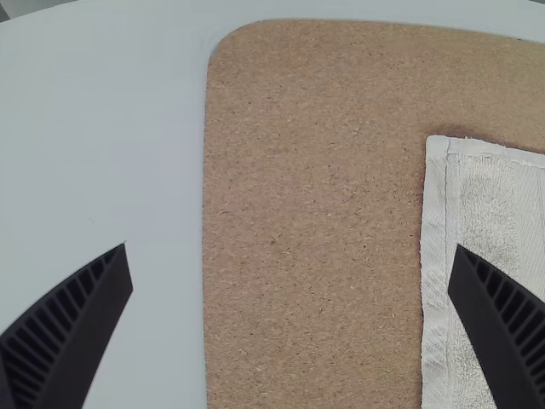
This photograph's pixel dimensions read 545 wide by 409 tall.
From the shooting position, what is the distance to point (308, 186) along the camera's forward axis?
0.247 m

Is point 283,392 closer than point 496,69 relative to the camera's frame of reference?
Yes

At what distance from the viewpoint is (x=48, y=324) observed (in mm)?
89

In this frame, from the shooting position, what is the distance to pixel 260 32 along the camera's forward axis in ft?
0.891

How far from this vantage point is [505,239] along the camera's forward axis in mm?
245

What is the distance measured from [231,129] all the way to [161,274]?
87 mm

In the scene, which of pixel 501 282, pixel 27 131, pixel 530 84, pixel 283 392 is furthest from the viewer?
pixel 530 84

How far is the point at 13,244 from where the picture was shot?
0.232 m

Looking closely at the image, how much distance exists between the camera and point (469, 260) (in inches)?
4.77

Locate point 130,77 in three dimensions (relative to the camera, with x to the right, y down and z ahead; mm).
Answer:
(-100, -82, 261)

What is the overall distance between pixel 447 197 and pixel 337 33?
4.76 inches

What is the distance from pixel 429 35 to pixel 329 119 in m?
0.098

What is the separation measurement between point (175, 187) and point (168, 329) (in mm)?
75

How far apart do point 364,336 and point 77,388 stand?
164 mm

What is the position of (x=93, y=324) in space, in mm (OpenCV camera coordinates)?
(-50, 27, 104)

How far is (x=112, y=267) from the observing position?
119 mm

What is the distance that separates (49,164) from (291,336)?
172mm

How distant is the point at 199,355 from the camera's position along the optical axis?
22.5cm

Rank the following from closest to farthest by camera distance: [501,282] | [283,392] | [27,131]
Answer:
1. [501,282]
2. [283,392]
3. [27,131]

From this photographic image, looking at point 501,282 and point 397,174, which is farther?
point 397,174

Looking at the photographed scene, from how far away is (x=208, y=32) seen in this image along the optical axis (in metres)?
0.272

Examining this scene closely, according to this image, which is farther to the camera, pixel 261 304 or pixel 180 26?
pixel 180 26

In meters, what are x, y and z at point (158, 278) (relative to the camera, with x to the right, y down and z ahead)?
(-0.070, 0.034, 0.233)
